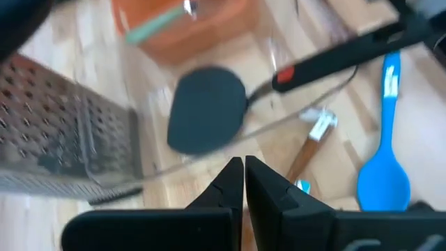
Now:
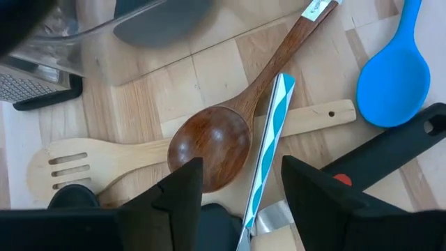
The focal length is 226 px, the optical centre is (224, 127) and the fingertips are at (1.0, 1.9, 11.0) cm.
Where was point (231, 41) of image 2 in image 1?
[258, 150]
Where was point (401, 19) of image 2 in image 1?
[381, 136]
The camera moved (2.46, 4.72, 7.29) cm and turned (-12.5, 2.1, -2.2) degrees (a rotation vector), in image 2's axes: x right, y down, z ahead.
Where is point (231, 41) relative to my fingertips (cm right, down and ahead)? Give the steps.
Match in image 1: (258, 150)
Lens distortion: small
Without the rotation = (258, 150) rotated by (12.5, -2.1, 2.2) degrees = (250, 102)
Shift in y = 102 - 41 = 61 px
Pixels from centre = 102 - 127 = -25 px
Depth = (focal length × move down - pixels from centre × move ahead) / shift = (226 × 4.72 - (-25) × 7.29) / 61 = (1066.72 - (-182.25)) / 61 = 1248.97 / 61 = 20.5 cm
Right of the camera = (x - centre x) × depth / focal length = (231 - 224) × 20.5 / 226 = 0.6 cm
Down from the camera = (y - centre y) × depth / focal length = (41 - 127) × 20.5 / 226 = -7.8 cm
From the fingertips = (right, down, depth) - fingertips = (0.6, -7.8, 20.5) - (1.0, 1.9, 11.0) = (-0.4, -9.7, 9.5) cm
Between the fingers? no
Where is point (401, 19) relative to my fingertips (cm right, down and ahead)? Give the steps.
Match in image 1: (381, 136)
Lens distortion: small
Without the rotation = (381, 136) rotated by (12.5, -2.1, 2.2) degrees = (371, 93)
Shift in y = 93 - 19 = 74 px
Pixels from centre = 93 - 127 = -34 px
Depth = (focal length × move down - pixels from centre × move ahead) / shift = (226 × 4.72 - (-34) × 7.29) / 74 = (1066.72 - (-247.86)) / 74 = 1314.58 / 74 = 17.8 cm
Right of the camera ≈ 14.2 cm
Down from the camera ≈ -8.7 cm
From the fingertips = (right, down, depth) - fingertips = (14.2, -8.7, 17.8) - (1.0, 1.9, 11.0) = (13.2, -10.6, 6.8) cm
Between the fingers? no
